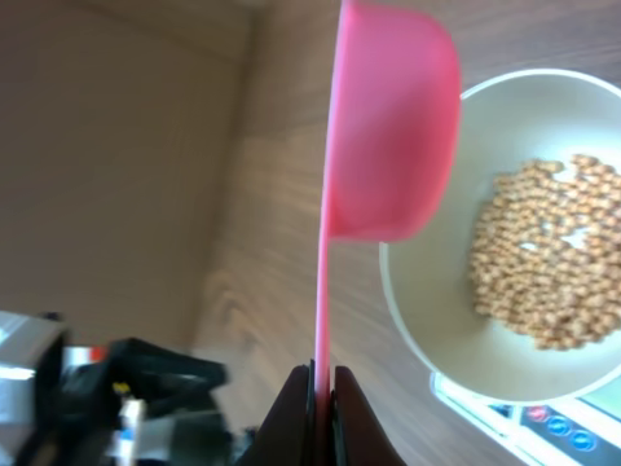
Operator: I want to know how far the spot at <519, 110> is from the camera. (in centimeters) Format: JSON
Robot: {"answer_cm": 22.8}
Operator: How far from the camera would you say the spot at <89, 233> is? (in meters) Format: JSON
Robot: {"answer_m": 0.884}
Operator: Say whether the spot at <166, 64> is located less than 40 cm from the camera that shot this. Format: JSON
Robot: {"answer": false}
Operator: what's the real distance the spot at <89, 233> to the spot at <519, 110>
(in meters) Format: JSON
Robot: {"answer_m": 0.875}
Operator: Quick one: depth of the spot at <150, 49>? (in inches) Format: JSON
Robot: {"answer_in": 33.4}
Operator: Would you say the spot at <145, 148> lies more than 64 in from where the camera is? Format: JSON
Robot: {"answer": false}
